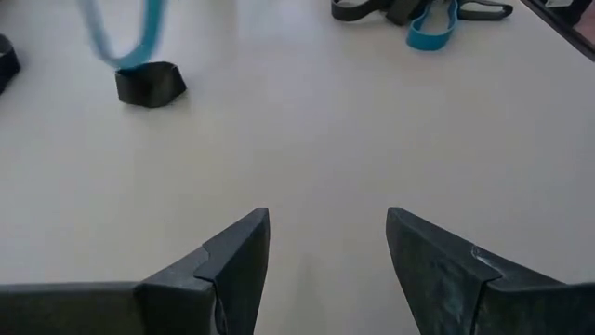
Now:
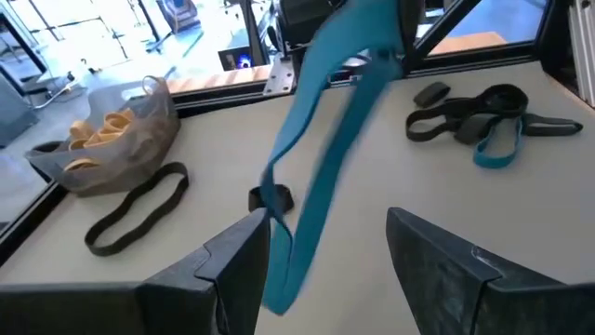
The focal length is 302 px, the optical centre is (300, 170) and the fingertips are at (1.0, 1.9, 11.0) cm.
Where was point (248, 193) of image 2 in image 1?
[114, 74]
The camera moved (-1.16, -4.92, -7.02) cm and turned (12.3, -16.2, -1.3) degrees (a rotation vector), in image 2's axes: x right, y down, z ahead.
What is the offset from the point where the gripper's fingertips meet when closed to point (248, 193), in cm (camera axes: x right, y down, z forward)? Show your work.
Same point in image 1: (114, 74)
Lens distortion: small
Without the rotation = (114, 74) rotated by (-12.3, 16.2, 1.3) degrees = (223, 146)
Disparity in y = 146 - 193 = -47 px
Pixels from centre = 146 - 170 = -24 px
Depth = (focal length * move down - pixels from centre * move ahead) / disparity = (302 * (-4.92) - (-24) * (-7.02)) / (-47) = (-1485.84 - 168.48) / (-47) = -1654.32 / (-47) = 35.2 cm
Right of the camera = (x - centre x) * depth / focal length = (248 - 300) * 35.2 / 302 = -6.1 cm
Down from the camera = (y - centre y) * depth / focal length = (193 - 170) * 35.2 / 302 = 2.7 cm
From the fingertips = (right, down, depth) - fingertips = (-6.1, 2.7, 35.2) - (1.0, 1.9, 11.0) = (-7.1, 0.8, 24.2) cm
Between the fingers? no
